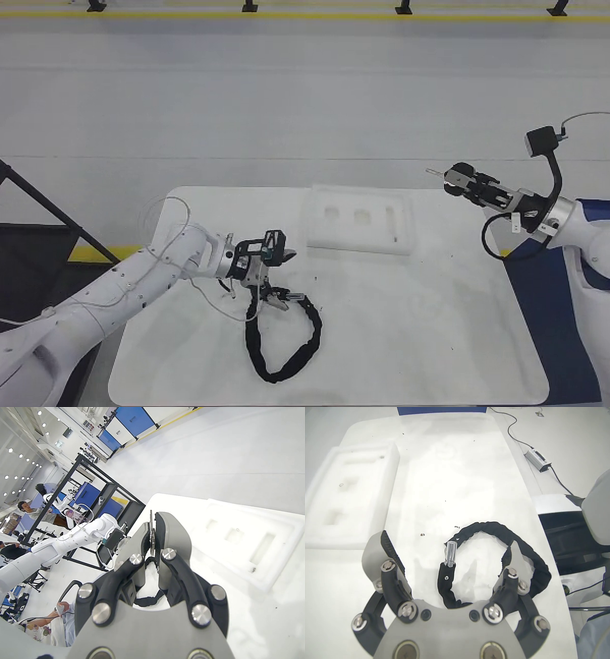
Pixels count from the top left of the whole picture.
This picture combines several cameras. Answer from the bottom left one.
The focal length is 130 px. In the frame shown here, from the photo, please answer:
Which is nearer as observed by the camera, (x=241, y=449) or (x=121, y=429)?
(x=241, y=449)

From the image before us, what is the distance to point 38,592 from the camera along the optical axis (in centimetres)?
407.3

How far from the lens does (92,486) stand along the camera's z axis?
6.801 feet

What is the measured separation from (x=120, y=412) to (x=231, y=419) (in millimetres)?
3283

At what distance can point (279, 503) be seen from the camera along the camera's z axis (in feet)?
2.99

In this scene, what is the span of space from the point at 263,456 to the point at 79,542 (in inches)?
66.23

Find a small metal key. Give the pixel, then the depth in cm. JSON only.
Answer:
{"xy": [151, 532], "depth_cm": 12.1}

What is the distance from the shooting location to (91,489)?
6.793ft

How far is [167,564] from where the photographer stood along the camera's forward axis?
3.32 inches

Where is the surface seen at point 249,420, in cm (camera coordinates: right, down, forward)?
(123.7, -142.6, 141.5)

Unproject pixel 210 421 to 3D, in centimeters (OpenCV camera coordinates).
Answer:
(96.8, -188.4, 198.1)

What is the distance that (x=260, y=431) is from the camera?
1.25 metres

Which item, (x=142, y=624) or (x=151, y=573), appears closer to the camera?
(x=142, y=624)

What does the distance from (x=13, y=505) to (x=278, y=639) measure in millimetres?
7912

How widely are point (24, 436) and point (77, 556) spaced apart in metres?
5.69

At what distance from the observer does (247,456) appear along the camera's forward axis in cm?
124.6

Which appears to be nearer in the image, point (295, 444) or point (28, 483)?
point (295, 444)

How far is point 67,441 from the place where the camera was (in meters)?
5.32
